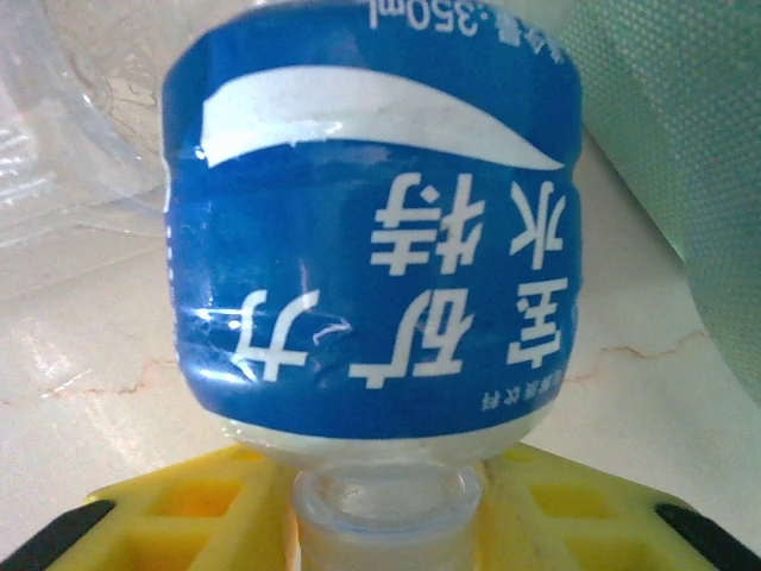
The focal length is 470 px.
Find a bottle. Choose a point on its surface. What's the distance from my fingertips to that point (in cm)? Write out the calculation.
Where the fingertips would meet: pixel (385, 452), depth ≈ 9.4 cm
Bottle: pixel (373, 225), depth ≈ 5.1 cm
Ahead = object depth - fingertip depth = 5.1 - 9.4 = -4.3 cm
Right of the fingertips ≈ -0.2 cm
Down from the fingertips ≈ -4.0 cm
Distance = √(ahead² + right² + down²) = √((-4.3)² + (-0.2)² + (-4.0)²) = 5.9 cm
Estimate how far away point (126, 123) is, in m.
0.110
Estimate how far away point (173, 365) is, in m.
0.114
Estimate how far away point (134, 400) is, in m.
0.114
